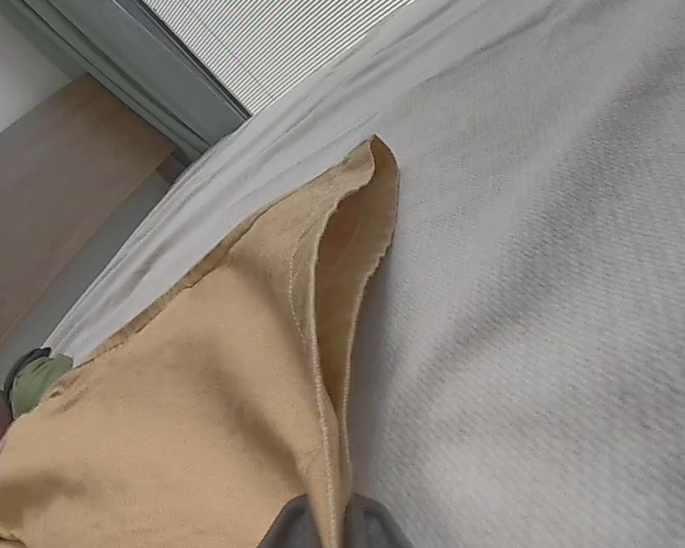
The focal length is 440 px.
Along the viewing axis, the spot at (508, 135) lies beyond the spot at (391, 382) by 53 mm.
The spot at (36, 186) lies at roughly 1007 mm from the camera.
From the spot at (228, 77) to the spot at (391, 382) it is 1313 mm.
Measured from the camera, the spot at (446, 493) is 89 mm away.
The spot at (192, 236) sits 507 mm from the camera.
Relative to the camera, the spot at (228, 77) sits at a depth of 1226 mm.
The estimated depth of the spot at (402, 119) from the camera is 282 mm.
